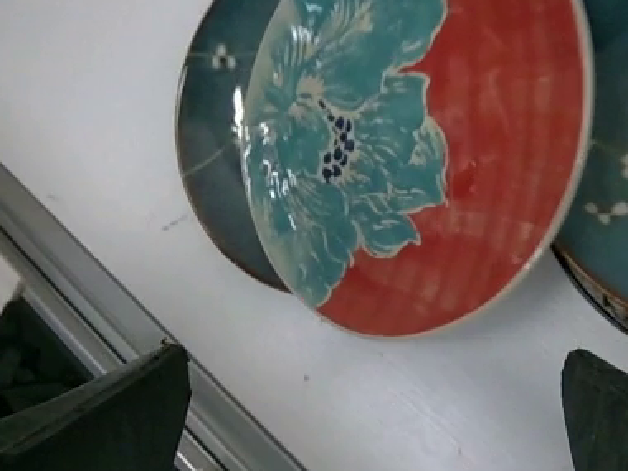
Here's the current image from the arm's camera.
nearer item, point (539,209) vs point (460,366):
point (539,209)
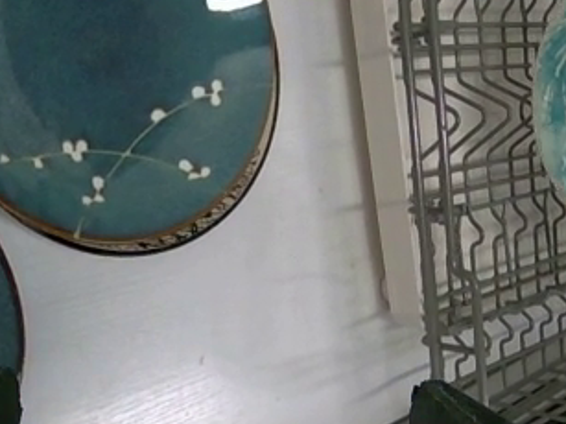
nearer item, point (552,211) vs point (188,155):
point (188,155)
